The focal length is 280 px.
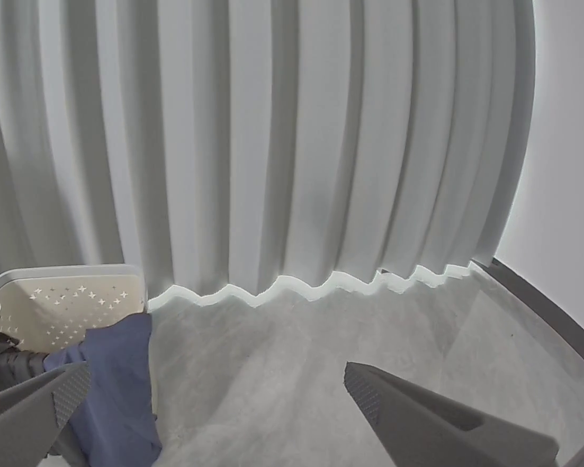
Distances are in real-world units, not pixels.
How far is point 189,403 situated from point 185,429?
7.1 centimetres

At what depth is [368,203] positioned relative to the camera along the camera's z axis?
3.392 ft

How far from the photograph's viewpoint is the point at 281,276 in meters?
1.124

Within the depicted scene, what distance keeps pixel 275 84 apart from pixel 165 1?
406 mm

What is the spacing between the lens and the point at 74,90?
21.64 inches

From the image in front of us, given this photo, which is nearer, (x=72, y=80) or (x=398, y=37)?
(x=72, y=80)

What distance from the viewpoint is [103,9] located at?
1.680ft

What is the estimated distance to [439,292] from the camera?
3.945ft

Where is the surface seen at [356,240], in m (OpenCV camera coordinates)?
(0.252, 0.028, 1.099)

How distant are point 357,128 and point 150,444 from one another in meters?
1.022

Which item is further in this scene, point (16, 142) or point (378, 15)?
point (378, 15)

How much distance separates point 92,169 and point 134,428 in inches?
28.52

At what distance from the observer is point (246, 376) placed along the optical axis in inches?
28.12

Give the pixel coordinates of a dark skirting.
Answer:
[582, 340]

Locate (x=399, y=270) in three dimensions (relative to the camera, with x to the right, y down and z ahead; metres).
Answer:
(0.466, 0.155, 1.199)

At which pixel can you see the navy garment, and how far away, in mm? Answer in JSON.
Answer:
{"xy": [116, 393], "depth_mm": 327}

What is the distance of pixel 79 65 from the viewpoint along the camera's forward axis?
0.539m

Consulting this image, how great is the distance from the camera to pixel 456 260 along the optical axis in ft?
4.290

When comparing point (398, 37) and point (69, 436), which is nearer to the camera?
point (69, 436)
